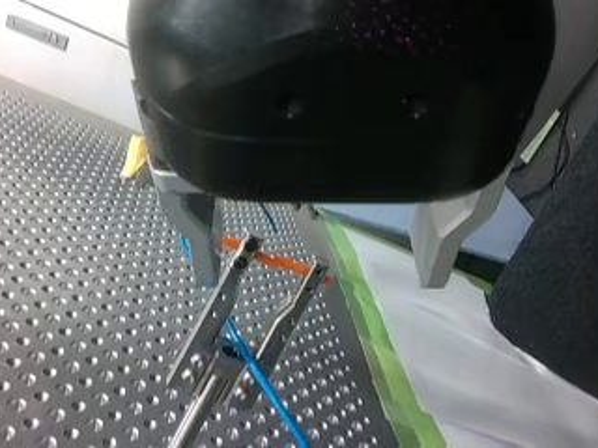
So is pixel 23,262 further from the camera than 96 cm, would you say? no
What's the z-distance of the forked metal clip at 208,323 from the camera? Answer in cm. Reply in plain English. The estimated depth of the forked metal clip at 208,323 from the camera is 18.3 cm.
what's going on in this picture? a black gripper with two grey fingers is over a dimpled metal surface, near a forked metal piece with an orange strip across its prongs and a blue cord by it.
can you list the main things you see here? gripper, forked metal piece, orange strip, blue cord, dimpled metal surface, green tape, white sheet
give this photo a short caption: gripper above a forked metal piece on a dimpled surface
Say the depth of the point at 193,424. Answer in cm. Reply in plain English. The range from the camera to the point at 193,424 is 20.0 cm.
